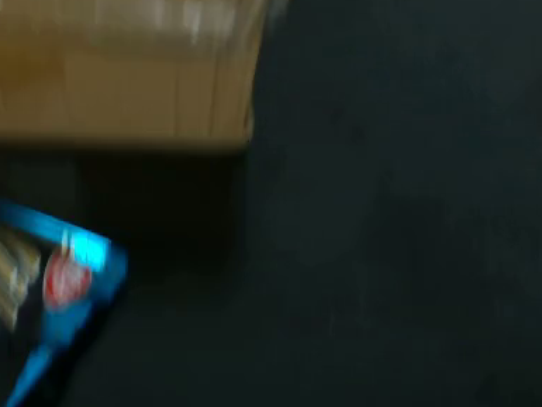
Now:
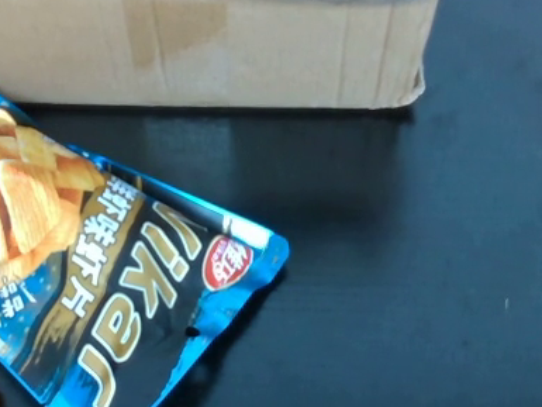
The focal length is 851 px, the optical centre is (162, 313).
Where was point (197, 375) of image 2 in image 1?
[45, 393]
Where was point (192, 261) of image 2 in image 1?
[32, 277]
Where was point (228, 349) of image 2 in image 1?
[74, 368]
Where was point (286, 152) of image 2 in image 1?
[128, 178]
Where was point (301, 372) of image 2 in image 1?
[143, 390]
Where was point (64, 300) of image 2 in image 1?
out of view
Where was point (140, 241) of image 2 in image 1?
out of view
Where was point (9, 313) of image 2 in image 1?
out of view
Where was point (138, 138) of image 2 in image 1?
out of view
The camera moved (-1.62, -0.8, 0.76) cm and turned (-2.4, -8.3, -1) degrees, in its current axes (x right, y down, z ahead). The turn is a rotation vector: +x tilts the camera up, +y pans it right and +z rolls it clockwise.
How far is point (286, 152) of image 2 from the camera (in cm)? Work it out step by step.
In image 1: (128, 178)
Lens distortion: small
Without the rotation = (128, 178) rotated by (2.4, 8.3, 1) degrees = (255, 141)
Shift in x = 255 - 286 = -31 px
Pixels from centre = 255 - 162 = 93 px
Depth = (focal length * move right - pixels from centre * move ahead) / shift = (851 * (-1.62) - 93 * 0.76) / (-31) = (-1378.62 - 70.68) / (-31) = -1449.3 / (-31) = 46.8 cm
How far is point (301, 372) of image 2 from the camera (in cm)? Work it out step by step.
In image 1: (143, 390)
Lens distortion: small
Without the rotation = (143, 390) rotated by (2.4, 8.3, 1) degrees = (266, 355)
Shift in x = 266 - 301 = -35 px
Pixels from centre = 266 - 162 = 104 px
Depth = (focal length * move right - pixels from centre * move ahead) / shift = (851 * (-1.62) - 104 * 0.76) / (-35) = (-1378.62 - 79.04) / (-35) = -1457.66 / (-35) = 41.6 cm
